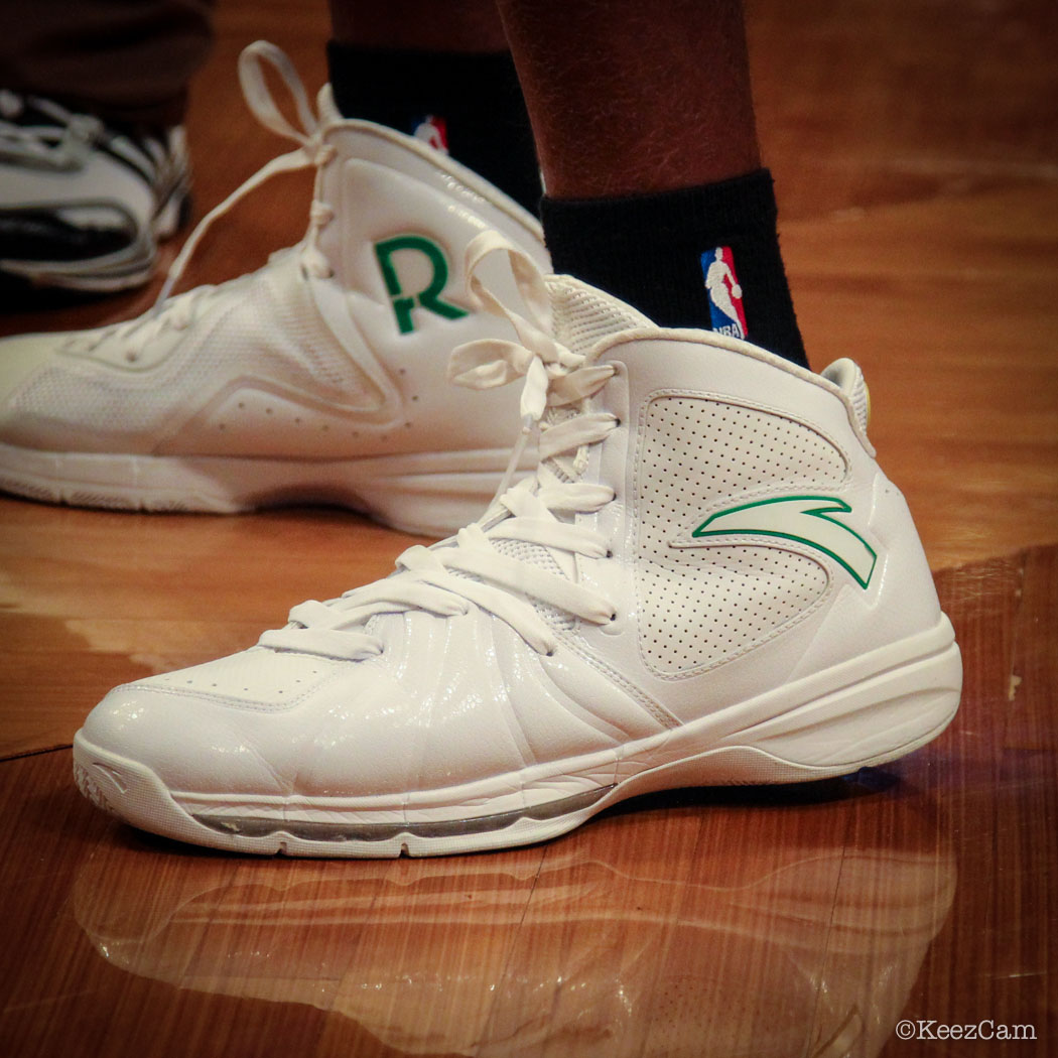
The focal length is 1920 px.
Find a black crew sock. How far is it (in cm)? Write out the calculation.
Pixel: (684, 258)
Edge pixels: (541, 214), (788, 288)
Apparent size = √((788 − 541)² + (288 − 214)²) = 258 px
Physical size ≈ 9.3 cm
Depth = focal length × physical size ÷ apparent size = 1920 × 9.3 ÷ 258 = 69.2 cm
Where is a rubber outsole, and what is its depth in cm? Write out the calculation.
Pixel: (556, 789)
Edge pixels: (87, 796), (956, 706)
Apparent size = √((956 − 87)² + (796 − 706)²) = 874 px
Physical size ≈ 31.7 cm
Depth = focal length × physical size ÷ apparent size = 1920 × 31.7 ÷ 874 = 69.6 cm
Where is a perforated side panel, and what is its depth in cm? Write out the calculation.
Pixel: (718, 574)
Edge pixels: (699, 668), (736, 405)
Apparent size = √((736 − 699)² + (668 − 405)²) = 266 px
Physical size ≈ 9.5 cm
Depth = focal length × physical size ÷ apparent size = 1920 × 9.5 ÷ 266 = 68.6 cm
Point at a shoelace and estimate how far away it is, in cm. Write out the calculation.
Pixel: (510, 511)
Edge pixels: (377, 654), (542, 273)
Apparent size = √((542 − 377)² + (654 − 273)²) = 415 px
Physical size ≈ 15.2 cm
Depth = focal length × physical size ÷ apparent size = 1920 × 15.2 ÷ 415 = 70.3 cm
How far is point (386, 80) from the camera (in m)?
0.87
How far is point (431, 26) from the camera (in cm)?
86.5
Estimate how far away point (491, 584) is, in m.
0.70
